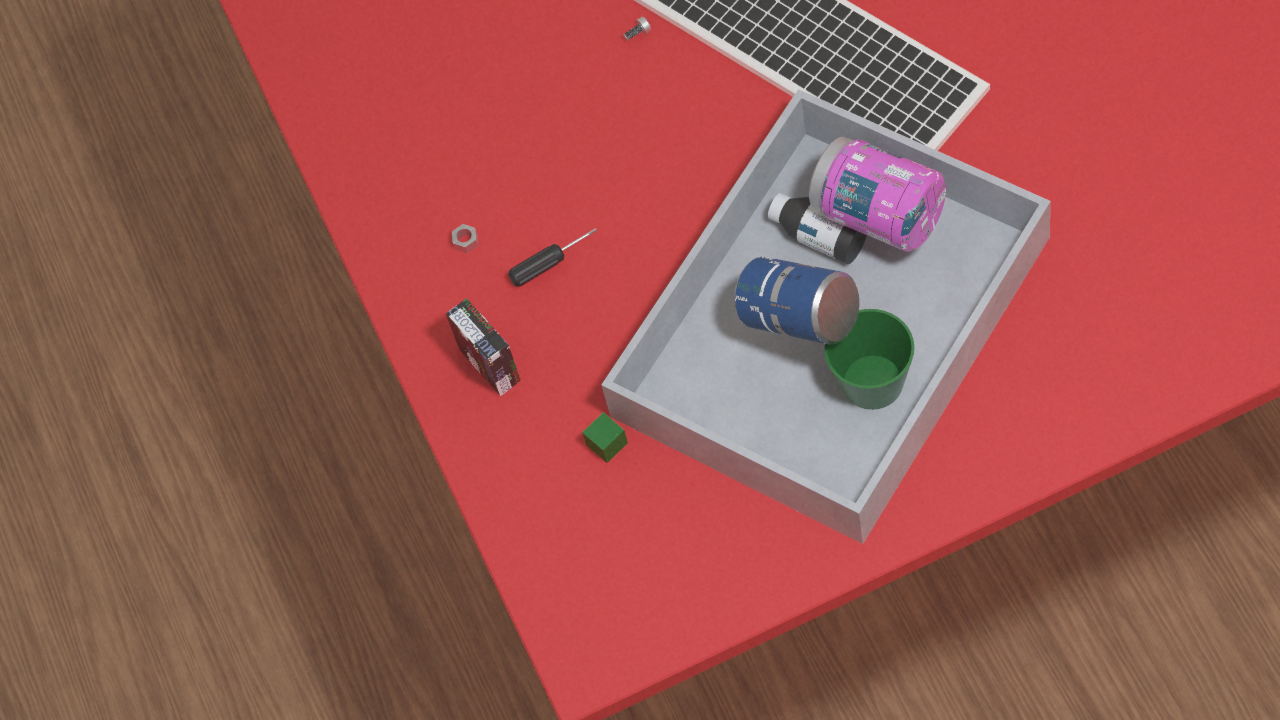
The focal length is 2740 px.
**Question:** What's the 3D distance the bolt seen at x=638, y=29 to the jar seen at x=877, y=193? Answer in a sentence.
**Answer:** As the crow flies, the bolt seen at x=638, y=29 to the jar seen at x=877, y=193 is 0.41 m.

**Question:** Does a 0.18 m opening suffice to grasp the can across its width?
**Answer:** yes

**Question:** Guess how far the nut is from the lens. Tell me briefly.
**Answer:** The nut is at a depth of 2.96 m.

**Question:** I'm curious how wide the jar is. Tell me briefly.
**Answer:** The width across the jar works out to 0.09 m.

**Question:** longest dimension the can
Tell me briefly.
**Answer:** Physically, the can is about 0.13 m in length.

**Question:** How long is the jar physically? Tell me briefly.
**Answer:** The estimated length of the jar is 0.14 m.

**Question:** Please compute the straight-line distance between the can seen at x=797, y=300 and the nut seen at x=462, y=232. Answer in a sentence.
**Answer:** Going straight from the can seen at x=797, y=300 to the nut seen at x=462, y=232 covers 0.43 m.

